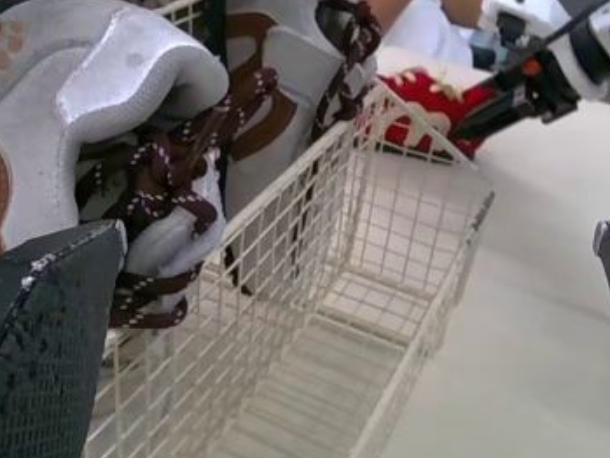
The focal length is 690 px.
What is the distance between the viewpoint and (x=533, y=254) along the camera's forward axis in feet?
1.596

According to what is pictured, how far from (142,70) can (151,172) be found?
2.4 cm

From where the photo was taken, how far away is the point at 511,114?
53.2 centimetres

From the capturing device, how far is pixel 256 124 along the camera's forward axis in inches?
11.19

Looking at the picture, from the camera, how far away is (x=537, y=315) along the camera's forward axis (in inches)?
17.12

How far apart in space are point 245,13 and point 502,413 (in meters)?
0.243

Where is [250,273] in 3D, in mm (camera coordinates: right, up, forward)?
(-22, -18, 286)

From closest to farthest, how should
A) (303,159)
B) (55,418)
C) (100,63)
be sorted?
(55,418)
(100,63)
(303,159)

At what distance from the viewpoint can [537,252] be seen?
1.605 ft

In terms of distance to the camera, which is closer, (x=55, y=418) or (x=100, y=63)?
(x=55, y=418)

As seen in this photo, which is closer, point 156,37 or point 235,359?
point 156,37

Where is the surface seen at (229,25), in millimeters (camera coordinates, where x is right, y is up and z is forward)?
(-31, 85, 282)

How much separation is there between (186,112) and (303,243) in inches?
5.84

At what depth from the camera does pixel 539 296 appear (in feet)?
1.474

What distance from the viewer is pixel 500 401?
0.374 m

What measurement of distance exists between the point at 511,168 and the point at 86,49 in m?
0.484

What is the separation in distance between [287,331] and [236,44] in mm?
169

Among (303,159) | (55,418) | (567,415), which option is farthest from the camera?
(567,415)

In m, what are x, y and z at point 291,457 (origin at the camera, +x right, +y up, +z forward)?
(-0.007, -0.106, 0.327)

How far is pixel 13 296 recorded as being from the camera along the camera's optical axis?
0.230 ft

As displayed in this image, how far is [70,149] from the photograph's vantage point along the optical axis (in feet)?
0.519

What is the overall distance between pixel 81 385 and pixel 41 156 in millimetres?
88

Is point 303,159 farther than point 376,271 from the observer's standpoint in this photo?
No
